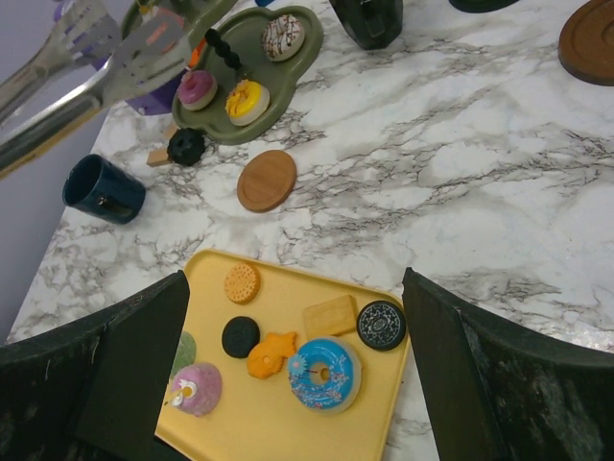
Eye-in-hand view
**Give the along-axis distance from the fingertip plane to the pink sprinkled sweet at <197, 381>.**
Estimated 5.6 cm.

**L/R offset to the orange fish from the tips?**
That's 3.9 cm to the left.

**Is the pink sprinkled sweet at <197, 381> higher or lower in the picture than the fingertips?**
In the picture, the pink sprinkled sweet at <197, 381> appears lower than the fingertips.

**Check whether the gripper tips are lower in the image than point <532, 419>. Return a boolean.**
False.

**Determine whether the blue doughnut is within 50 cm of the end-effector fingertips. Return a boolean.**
true

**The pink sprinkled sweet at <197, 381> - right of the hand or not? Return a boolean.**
false

